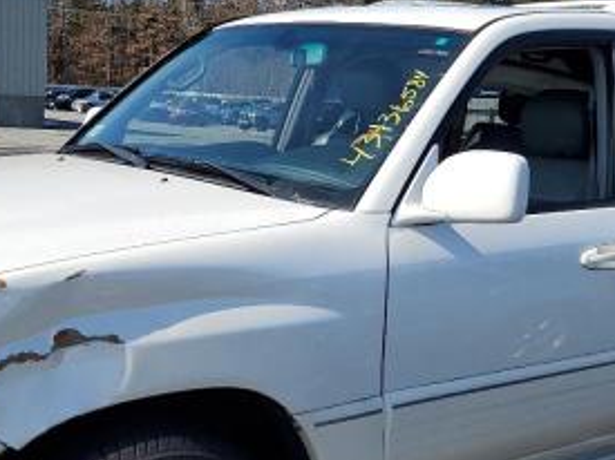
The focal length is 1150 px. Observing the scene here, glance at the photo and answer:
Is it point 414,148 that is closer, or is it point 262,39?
point 414,148

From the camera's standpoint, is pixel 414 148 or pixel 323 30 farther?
pixel 323 30

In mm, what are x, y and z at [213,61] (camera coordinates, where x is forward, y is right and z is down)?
(4379, -356, -635)

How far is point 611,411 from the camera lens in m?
3.97

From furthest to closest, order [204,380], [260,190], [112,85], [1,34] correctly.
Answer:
1. [112,85]
2. [1,34]
3. [260,190]
4. [204,380]

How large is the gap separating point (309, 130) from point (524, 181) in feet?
2.51

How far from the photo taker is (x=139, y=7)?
251ft

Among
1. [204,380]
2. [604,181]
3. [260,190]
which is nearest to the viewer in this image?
[204,380]

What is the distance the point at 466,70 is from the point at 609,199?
0.78 metres

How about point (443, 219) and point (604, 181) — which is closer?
point (443, 219)

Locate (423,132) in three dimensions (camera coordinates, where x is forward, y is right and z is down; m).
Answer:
(3.40, 0.34, -0.28)

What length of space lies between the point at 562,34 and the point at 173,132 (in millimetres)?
1364

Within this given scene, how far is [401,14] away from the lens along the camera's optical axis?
403cm

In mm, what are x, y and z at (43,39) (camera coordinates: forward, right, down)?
(44871, -10275, -7422)

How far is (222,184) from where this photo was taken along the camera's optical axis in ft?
11.3

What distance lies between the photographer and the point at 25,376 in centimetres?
257

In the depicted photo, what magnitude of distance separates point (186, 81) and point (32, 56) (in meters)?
42.3

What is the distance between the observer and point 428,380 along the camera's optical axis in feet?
10.9

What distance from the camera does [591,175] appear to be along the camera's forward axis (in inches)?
158

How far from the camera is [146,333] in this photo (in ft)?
8.96

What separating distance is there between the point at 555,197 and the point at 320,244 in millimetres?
1084

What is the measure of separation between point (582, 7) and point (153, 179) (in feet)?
6.23

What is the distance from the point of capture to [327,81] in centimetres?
385
